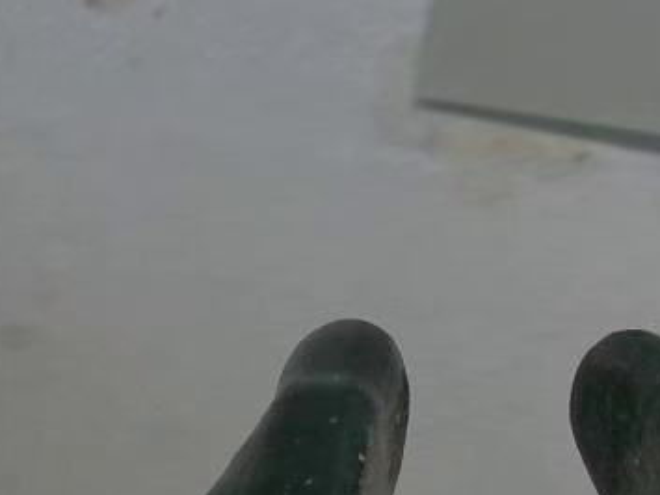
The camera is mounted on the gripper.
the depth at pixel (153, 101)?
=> Approx. 37.6 centimeters.
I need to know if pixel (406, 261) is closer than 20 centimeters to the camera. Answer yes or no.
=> No.
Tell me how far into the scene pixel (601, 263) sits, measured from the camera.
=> Approx. 41.0 centimeters.
